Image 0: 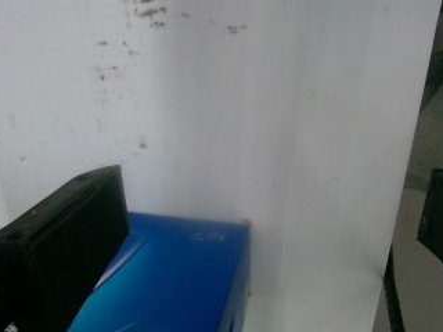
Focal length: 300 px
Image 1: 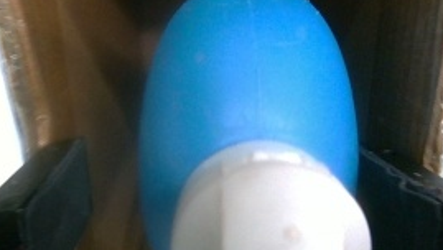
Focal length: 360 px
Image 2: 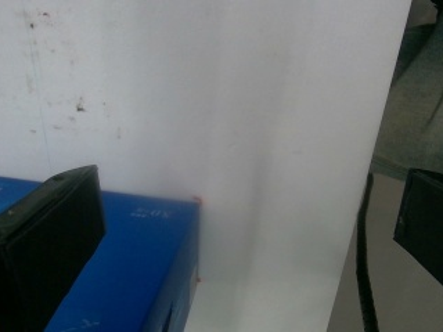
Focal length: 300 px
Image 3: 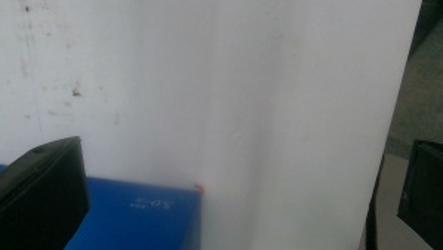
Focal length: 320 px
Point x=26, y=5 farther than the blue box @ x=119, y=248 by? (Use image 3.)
How much farther point x=26, y=5 is than the blue box @ x=119, y=248 from the camera: 1.9 inches.

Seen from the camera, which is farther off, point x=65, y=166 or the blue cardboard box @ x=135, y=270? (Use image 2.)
Between point x=65, y=166 and the blue cardboard box @ x=135, y=270, the object deeper in the scene is point x=65, y=166.

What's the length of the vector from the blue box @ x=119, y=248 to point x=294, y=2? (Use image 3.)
The segment joining the blue box @ x=119, y=248 and point x=294, y=2 has a length of 8.1 inches.

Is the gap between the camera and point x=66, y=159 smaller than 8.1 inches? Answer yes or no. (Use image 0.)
no

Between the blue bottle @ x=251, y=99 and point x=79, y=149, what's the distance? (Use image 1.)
Straight-line distance, the blue bottle @ x=251, y=99 to point x=79, y=149: 1.6 inches.

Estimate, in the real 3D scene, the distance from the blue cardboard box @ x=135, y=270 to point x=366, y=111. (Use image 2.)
In the real scene, the blue cardboard box @ x=135, y=270 and point x=366, y=111 are separated by 8.1 inches, point to point.

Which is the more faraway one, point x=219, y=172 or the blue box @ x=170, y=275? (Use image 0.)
Of point x=219, y=172 and the blue box @ x=170, y=275, the more distant from the viewpoint is point x=219, y=172.

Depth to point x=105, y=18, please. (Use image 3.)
The range from the camera to point x=105, y=18 is 9.8 inches.

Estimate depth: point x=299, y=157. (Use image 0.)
In camera coordinates, point x=299, y=157 has a depth of 11.0 inches.

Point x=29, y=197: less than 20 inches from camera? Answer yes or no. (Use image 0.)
yes

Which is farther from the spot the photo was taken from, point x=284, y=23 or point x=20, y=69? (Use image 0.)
Between point x=284, y=23 and point x=20, y=69, the object deeper in the scene is point x=20, y=69.

